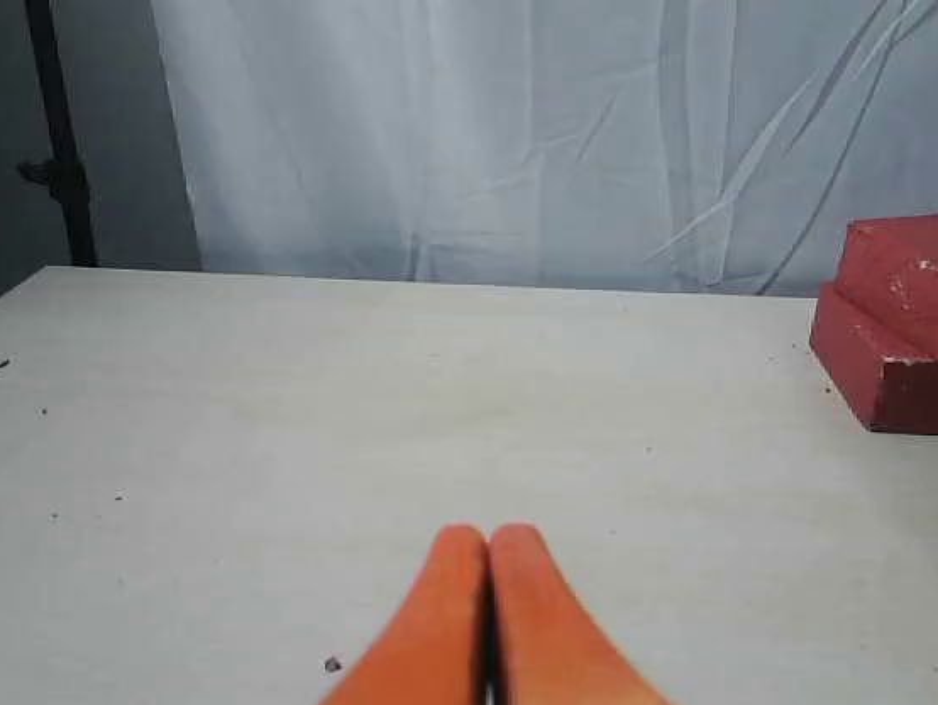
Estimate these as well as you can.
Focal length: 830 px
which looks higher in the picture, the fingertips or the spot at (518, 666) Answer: the fingertips
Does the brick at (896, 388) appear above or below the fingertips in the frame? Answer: above
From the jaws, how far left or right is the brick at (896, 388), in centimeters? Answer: right by 24.2 centimeters
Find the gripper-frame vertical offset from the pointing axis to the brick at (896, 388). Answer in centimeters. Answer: down by 11.1 centimeters
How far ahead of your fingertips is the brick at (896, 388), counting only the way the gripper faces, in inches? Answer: 14.0 inches
